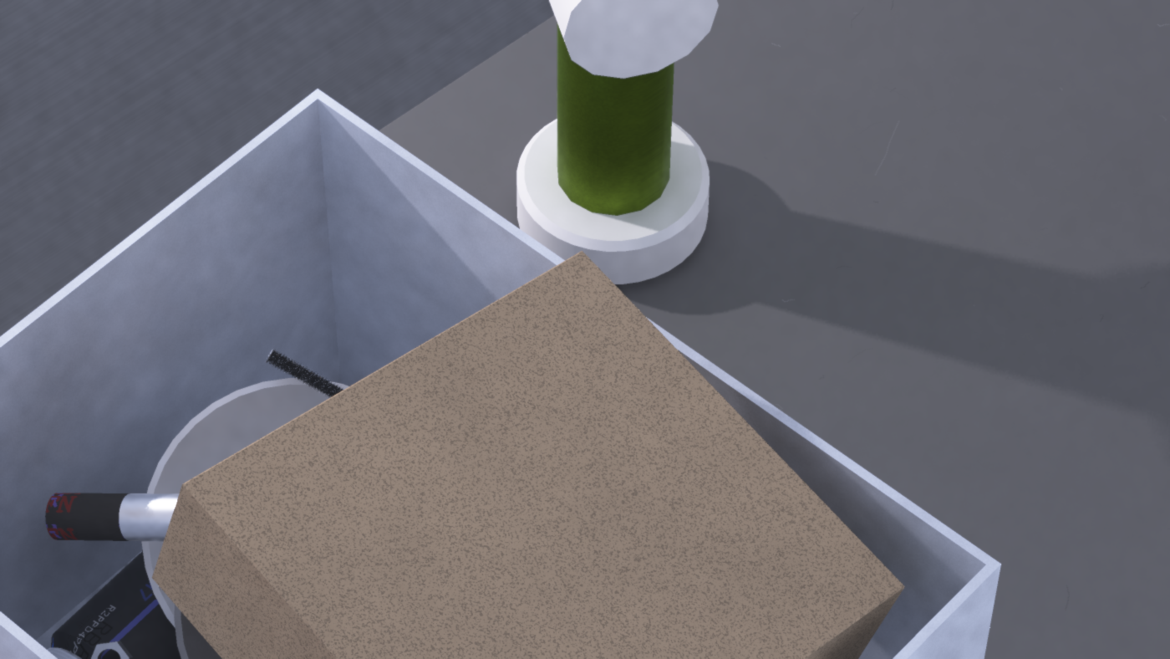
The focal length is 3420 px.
<question>Less than 3 metres between the lens and the battery @ (109, 516)? Yes or no?</question>
<answer>yes</answer>
<question>Range to pixel (58, 376), in metres?</question>
<answer>approx. 1.55 metres</answer>
<question>Where along the depth axis is pixel (11, 320), counting from the camera, in metres?</question>
<answer>approx. 2.31 metres</answer>
<question>Is pixel (91, 122) or pixel (60, 375) the nearer one?</question>
<answer>pixel (60, 375)</answer>
<question>Looking at this photo, what's the depth of pixel (642, 11), in metres?</question>
<answer>approx. 1.65 metres</answer>
<question>What's the straight distance from pixel (91, 122) over to the battery @ (109, 516), in metres?</question>
<answer>approx. 0.77 metres</answer>
<question>dist pixel (908, 552) to pixel (11, 320), in metres?</question>
<answer>approx. 1.00 metres</answer>
